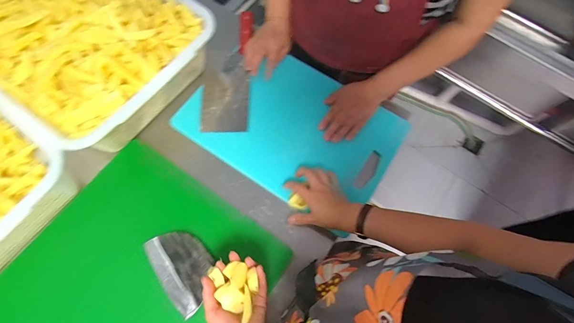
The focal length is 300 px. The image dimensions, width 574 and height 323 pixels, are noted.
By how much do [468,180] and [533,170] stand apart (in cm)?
29.6

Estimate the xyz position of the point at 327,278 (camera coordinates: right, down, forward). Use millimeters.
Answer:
(61, 177, 445)

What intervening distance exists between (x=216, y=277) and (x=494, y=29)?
2.913ft

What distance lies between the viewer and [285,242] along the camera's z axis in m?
0.572

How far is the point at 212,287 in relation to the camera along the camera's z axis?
438 millimetres

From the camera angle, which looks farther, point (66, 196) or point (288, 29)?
point (288, 29)

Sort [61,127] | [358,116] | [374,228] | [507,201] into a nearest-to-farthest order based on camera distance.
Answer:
[374,228] → [61,127] → [358,116] → [507,201]

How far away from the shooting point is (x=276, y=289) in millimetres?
540

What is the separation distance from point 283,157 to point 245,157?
80 millimetres

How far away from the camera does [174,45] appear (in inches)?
22.42

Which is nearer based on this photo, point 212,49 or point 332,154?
point 332,154

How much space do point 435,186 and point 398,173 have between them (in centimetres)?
18.6

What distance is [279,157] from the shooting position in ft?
2.049

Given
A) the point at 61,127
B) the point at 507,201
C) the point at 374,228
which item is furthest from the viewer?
the point at 507,201

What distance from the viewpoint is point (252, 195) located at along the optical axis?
1.970 feet

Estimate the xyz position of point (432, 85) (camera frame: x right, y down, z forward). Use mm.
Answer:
(732, -383, 1489)

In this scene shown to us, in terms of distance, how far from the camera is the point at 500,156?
144.6 centimetres

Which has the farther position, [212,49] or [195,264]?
[212,49]

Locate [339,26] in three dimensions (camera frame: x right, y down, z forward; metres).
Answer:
(0.099, -0.254, 0.557)

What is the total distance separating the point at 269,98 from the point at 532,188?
4.829ft

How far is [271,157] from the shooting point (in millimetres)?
625

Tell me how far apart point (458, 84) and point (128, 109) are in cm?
99.4

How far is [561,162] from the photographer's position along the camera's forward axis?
1382 millimetres
